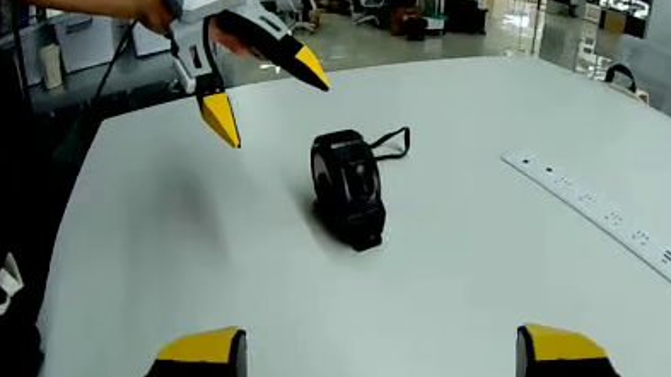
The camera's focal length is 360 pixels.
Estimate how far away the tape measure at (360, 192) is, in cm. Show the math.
Actual size: about 10.1 cm
Opposite edges: (360, 135), (360, 249)
Size in the image = 249 - 135 = 114 px
Distance from the camera = focal length * actual size / size in the image = 360 * 10.1 / 114 = 31.9 cm
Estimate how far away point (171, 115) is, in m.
0.56
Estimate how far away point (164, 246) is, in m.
0.29
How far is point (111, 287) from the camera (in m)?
0.24
